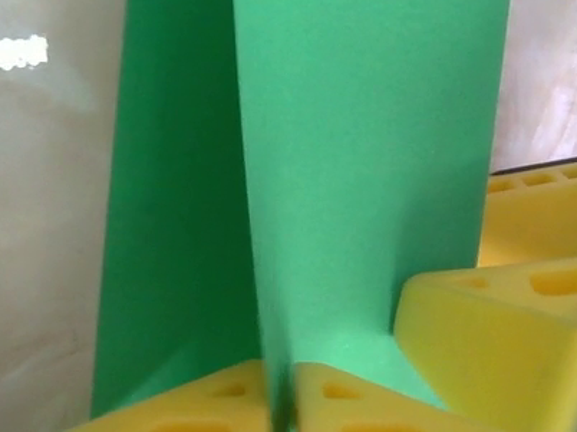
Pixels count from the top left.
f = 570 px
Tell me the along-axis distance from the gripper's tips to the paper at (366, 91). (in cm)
2.5 centimeters
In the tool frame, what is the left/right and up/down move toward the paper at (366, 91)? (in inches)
right 0.5 inches, then up 1.7 inches
